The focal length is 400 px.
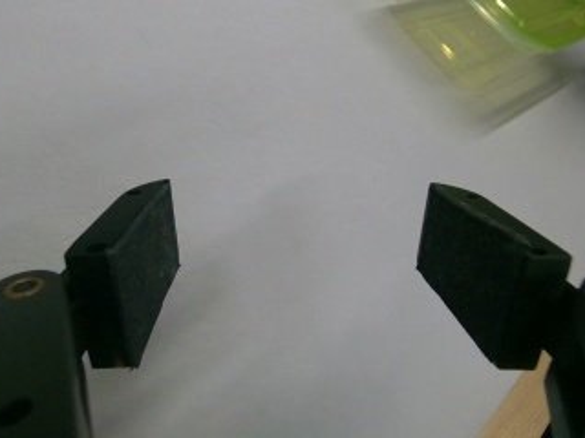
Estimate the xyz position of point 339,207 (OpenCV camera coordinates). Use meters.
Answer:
(0.020, -0.005, 0.177)

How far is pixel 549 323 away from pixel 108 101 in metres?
0.159

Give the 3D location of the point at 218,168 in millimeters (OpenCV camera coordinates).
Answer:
(-30, -21, 161)

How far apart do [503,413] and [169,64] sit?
0.204 m

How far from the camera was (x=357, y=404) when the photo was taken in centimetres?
13.7

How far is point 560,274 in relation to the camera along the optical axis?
0.076 m

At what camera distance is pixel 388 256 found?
17.5cm

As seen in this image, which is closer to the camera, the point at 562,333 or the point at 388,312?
the point at 562,333

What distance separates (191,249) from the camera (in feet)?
0.457

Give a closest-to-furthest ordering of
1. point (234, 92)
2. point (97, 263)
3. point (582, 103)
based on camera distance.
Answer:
point (97, 263), point (234, 92), point (582, 103)

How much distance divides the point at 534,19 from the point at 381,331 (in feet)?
0.725

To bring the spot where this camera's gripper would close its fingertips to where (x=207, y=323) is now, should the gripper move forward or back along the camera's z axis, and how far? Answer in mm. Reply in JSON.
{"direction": "forward", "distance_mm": 21}

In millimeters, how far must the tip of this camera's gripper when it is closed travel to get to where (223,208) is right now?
52

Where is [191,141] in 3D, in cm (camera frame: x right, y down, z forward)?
(-4.2, -3.2, 16.2)

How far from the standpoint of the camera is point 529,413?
0.546 ft

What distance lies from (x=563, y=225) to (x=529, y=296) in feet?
0.661

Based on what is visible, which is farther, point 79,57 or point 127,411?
point 79,57

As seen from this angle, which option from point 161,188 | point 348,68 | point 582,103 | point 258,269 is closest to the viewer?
point 161,188

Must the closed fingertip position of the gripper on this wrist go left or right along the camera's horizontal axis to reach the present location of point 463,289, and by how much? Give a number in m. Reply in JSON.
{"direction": "right", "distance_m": 0.041}

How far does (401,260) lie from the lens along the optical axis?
177 millimetres

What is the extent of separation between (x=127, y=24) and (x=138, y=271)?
5.83 inches

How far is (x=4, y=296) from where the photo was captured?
64 mm

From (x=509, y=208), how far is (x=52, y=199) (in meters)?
0.224

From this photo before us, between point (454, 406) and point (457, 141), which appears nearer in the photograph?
point (454, 406)

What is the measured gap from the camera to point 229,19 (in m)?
0.208

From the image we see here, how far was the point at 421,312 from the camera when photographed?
168 millimetres

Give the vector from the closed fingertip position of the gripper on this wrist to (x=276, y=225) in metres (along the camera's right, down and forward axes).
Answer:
(-0.006, 0.007, 0.051)
